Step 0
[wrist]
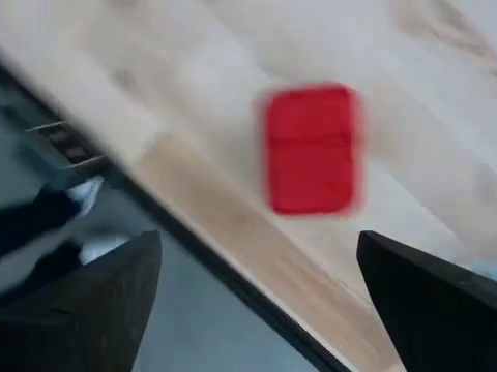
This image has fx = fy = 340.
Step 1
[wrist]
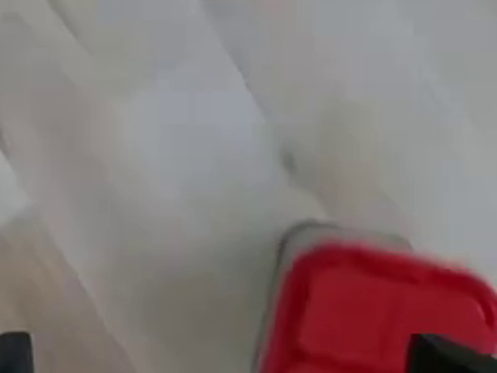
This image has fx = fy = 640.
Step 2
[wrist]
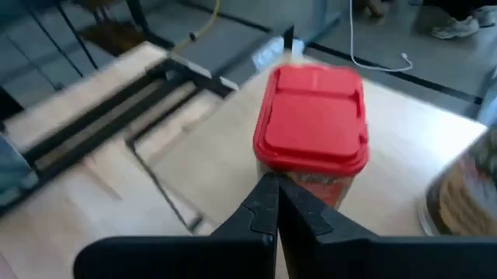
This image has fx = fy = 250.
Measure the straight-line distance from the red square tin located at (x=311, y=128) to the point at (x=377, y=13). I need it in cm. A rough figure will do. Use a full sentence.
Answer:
Between the red square tin located at (x=311, y=128) and the point at (x=377, y=13), the distance is 256 centimetres.
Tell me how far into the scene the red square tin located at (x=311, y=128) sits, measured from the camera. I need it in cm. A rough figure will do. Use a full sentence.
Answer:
The red square tin located at (x=311, y=128) appears at a camera distance of 11 centimetres.
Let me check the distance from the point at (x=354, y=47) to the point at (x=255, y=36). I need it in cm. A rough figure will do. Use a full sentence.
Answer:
The point at (x=354, y=47) and the point at (x=255, y=36) sit about 79 centimetres from each other.
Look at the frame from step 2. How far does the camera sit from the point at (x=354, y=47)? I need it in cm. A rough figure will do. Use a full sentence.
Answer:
The depth of the point at (x=354, y=47) is 189 centimetres.
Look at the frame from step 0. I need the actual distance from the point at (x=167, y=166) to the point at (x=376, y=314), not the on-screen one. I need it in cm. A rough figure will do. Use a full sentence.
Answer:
Measured point to point, the point at (x=167, y=166) and the point at (x=376, y=314) are 21 centimetres apart.
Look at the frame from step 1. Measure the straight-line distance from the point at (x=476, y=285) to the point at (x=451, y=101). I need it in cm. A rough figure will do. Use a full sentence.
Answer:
distance from the point at (x=476, y=285) to the point at (x=451, y=101) is roughly 9 centimetres
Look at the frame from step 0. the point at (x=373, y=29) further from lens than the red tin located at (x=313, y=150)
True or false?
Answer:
true
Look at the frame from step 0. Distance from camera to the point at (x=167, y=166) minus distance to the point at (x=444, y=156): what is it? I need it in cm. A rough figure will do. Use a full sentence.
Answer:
Compared with the point at (x=444, y=156), the point at (x=167, y=166) is farther from the lens by 4 centimetres.
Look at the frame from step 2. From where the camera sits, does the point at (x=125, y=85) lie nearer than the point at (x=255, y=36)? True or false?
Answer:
true
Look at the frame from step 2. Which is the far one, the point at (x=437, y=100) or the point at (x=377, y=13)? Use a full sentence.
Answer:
Looking at the point at (x=437, y=100) and the point at (x=377, y=13), the one further back is the point at (x=377, y=13).
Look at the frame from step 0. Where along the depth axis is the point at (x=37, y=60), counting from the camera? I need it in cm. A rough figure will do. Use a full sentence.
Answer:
The point at (x=37, y=60) lies at roughly 27 centimetres from the camera.
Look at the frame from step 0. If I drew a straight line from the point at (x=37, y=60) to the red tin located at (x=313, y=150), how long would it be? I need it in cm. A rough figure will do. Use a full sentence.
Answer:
The point at (x=37, y=60) and the red tin located at (x=313, y=150) sit about 25 centimetres from each other.
